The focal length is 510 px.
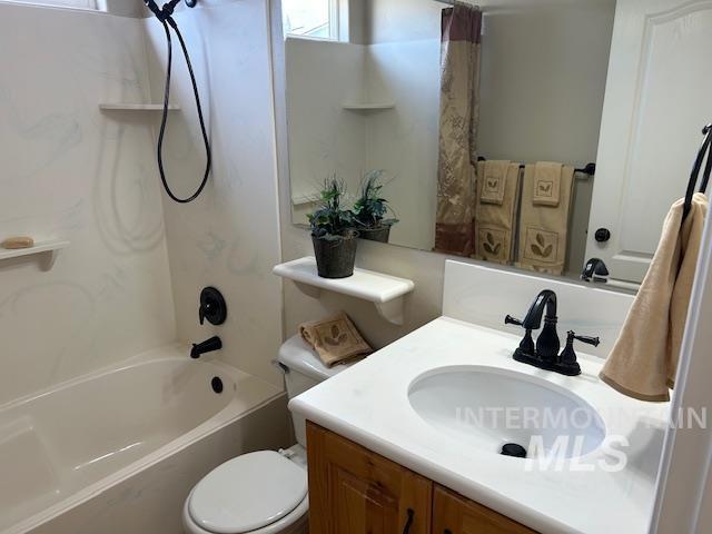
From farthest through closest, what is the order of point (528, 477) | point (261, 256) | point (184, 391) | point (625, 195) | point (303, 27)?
point (184, 391) → point (261, 256) → point (303, 27) → point (625, 195) → point (528, 477)

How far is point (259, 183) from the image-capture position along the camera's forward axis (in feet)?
6.15

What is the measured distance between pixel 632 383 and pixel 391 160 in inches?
36.6

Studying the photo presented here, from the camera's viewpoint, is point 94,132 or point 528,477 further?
point 94,132

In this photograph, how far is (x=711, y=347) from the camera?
56 centimetres

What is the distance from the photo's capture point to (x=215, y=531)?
136 cm

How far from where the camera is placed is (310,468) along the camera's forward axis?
3.80 feet

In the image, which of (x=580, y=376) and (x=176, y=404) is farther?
(x=176, y=404)

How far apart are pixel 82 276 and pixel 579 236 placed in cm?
190

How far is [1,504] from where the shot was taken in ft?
6.04

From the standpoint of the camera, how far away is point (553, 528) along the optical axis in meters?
0.76

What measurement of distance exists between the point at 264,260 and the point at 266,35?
79 centimetres

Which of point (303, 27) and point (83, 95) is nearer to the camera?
point (303, 27)

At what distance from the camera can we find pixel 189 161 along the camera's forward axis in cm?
209

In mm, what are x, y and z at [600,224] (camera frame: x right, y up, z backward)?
(572, 100, -1202)

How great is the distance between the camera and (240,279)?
2068 mm

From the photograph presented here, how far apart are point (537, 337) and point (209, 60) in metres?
1.50

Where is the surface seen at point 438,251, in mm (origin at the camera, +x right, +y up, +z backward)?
(240, 43, -1486)

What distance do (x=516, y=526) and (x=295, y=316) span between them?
4.08 ft

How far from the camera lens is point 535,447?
1151 mm

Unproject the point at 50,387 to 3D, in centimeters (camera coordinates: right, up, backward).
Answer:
(-124, -49, -209)

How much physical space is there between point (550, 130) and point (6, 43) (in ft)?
6.00

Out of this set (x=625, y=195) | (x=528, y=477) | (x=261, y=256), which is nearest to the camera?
(x=528, y=477)
